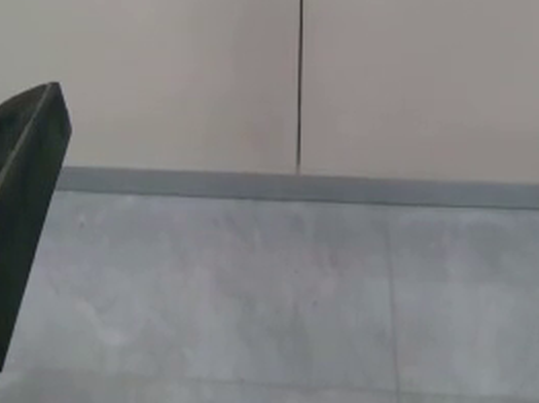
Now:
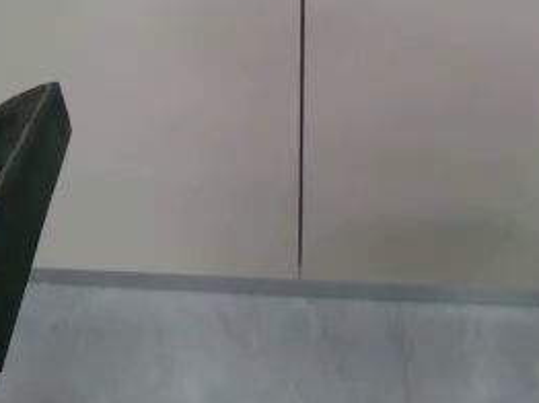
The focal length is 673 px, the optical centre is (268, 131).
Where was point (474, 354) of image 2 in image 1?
[449, 247]
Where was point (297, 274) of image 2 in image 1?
[295, 169]
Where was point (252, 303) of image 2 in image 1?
[254, 208]
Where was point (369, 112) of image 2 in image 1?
[355, 7]
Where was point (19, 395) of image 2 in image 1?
[52, 281]
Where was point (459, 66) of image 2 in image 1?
out of view
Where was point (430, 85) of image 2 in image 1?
out of view
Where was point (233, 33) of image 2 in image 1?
out of view
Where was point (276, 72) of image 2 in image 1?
out of view
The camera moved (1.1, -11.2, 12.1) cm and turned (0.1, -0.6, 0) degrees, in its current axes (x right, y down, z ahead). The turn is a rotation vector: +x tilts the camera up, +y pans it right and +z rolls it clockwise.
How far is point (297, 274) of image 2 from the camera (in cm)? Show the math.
In image 1: (295, 169)
Lens distortion: small
With the camera's turn undone = (295, 169) rotated by (-0.1, 0.6, 0) degrees = (302, 170)
Disparity in y = 170 - 274 = -104 px
Pixels from centre = 170 - 131 = 39 px
Depth = (focal length × move down - pixels from centre × move ahead) / disparity = (673 × (-11.2) - 39 × 12.1) / (-104) = (-7537.6 - 471.9) / (-104) = -8009.5 / (-104) = 77.0 cm
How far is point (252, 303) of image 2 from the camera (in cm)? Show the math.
In image 1: (254, 208)
Lens distortion: small
With the camera's turn undone = (254, 208) rotated by (-0.1, 0.6, 0) degrees = (261, 209)
Disparity in y = 209 - 303 = -94 px
Pixels from centre = 209 - 131 = 78 px
Depth = (focal length × move down - pixels from centre × move ahead) / disparity = (673 × (-11.2) - 78 × 12.1) / (-94) = (-7537.6 - 943.8) / (-94) = -8481.4 / (-94) = 90.2 cm
